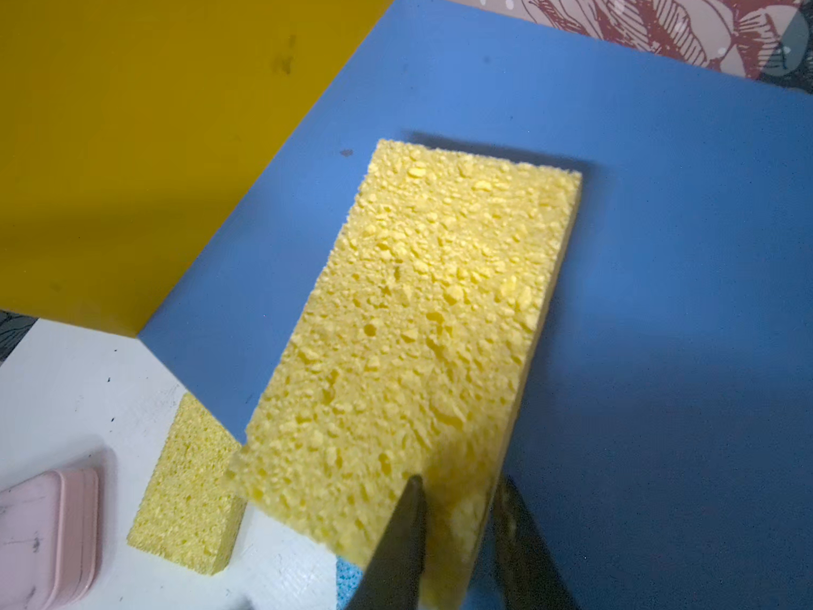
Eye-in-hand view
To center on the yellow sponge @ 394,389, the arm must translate left.
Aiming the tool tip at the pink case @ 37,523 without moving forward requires 302mm to the left and 171mm down.
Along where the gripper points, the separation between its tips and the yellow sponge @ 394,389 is 18mm.
